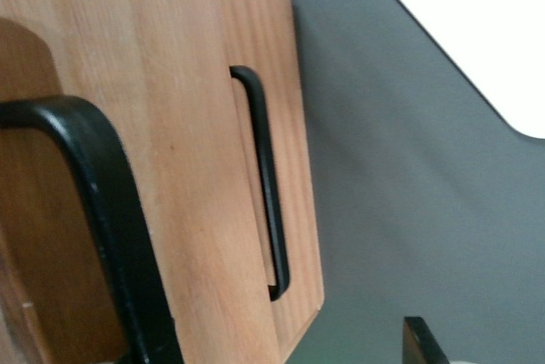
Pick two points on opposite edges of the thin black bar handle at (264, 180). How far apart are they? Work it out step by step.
Physical span ~ 15.7 cm
Opposite edges: (244, 66), (284, 291)
Span in the image = sqrt((284 - 244)**2 + (291 - 66)**2) = 229 px
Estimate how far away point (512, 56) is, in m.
0.28
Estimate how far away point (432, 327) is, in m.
0.39
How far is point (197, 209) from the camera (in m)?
0.17
